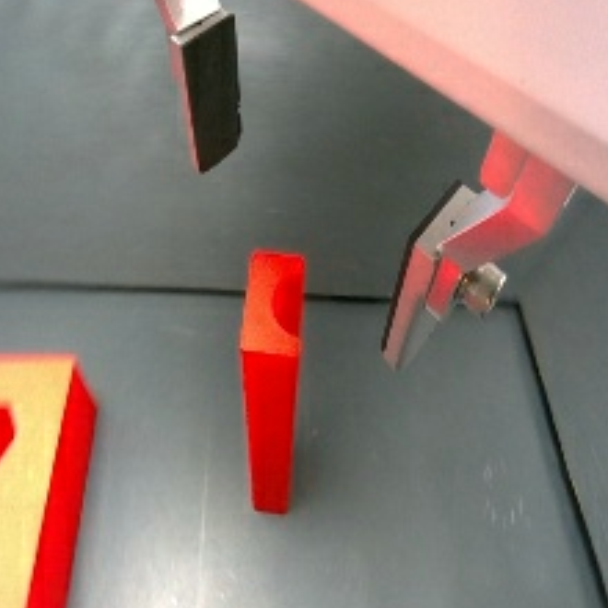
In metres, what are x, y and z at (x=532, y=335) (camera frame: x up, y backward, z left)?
(-0.019, -0.348, -0.179)

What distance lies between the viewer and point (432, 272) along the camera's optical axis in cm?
11.0

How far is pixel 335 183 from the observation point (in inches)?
13.51

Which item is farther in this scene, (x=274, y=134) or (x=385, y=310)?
(x=385, y=310)

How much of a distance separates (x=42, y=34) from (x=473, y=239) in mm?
347

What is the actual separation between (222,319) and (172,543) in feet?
0.439

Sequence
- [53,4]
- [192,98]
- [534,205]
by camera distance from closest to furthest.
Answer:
[534,205], [192,98], [53,4]

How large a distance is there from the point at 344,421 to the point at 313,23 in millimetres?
222

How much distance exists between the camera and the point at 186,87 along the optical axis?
13.3cm

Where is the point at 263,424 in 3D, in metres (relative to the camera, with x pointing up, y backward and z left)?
(-0.042, -0.200, 0.019)

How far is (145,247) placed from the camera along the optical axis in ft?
1.127

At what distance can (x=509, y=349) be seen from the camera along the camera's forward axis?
0.356 metres

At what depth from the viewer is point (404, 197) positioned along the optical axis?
1.141 ft

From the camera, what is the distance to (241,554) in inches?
10.61

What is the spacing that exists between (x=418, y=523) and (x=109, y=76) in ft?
1.083

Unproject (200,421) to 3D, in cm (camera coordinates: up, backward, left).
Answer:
(-6.4, -30.8, 7.5)

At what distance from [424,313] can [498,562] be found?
22.2 centimetres

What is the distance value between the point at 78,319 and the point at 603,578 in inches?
15.34

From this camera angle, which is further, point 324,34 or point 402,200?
point 402,200

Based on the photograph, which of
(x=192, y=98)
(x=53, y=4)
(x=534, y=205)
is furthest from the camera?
(x=53, y=4)

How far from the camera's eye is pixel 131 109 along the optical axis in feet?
1.068

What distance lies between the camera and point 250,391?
0.595 feet

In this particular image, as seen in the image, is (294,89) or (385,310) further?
(385,310)
